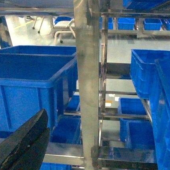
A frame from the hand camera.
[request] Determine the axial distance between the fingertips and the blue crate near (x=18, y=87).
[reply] ~10.6in
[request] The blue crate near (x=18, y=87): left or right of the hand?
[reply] left
